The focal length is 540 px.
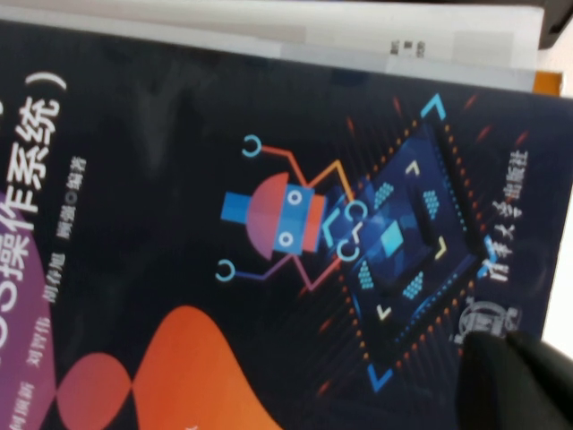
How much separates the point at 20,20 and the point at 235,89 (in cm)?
8.6

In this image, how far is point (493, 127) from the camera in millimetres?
151

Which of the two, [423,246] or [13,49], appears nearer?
[423,246]

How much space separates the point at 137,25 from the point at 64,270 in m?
0.09

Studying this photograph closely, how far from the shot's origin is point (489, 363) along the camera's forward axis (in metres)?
0.10

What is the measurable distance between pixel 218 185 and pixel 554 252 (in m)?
0.10

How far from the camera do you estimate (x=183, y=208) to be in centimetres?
16.7

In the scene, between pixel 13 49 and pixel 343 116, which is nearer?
pixel 343 116

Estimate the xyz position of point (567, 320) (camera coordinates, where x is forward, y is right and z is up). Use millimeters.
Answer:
(213, 110, -36)

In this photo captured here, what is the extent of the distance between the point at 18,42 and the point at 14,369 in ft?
0.35

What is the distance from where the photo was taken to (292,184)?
0.528 ft

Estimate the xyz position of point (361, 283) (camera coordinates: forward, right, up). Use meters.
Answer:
(0.155, 0.022, -0.016)

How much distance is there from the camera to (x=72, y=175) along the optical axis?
17.5 cm

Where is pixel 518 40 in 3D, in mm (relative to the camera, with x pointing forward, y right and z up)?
(179, 76, 61)

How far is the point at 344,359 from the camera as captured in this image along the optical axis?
0.505 ft

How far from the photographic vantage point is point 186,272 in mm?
165

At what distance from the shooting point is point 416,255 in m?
0.15

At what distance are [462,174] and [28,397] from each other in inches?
5.79

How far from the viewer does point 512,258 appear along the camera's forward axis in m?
0.15

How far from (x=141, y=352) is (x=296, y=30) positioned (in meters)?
0.12
